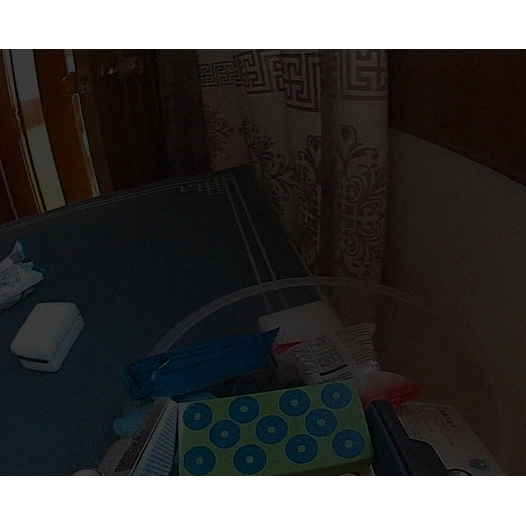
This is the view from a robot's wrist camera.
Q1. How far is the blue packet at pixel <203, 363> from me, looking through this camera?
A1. 19.3 centimetres from the camera.

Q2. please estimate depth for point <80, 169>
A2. 231.8 centimetres or so.

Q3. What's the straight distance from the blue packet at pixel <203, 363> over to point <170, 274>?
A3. Looks like 19.4 centimetres.

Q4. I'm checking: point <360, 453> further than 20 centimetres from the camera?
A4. No

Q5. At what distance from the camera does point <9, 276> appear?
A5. 33.3 centimetres from the camera.

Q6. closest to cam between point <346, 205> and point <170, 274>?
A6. The nearer one is point <346, 205>.

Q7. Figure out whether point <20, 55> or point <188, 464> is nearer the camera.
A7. Point <188, 464> is closer to the camera.

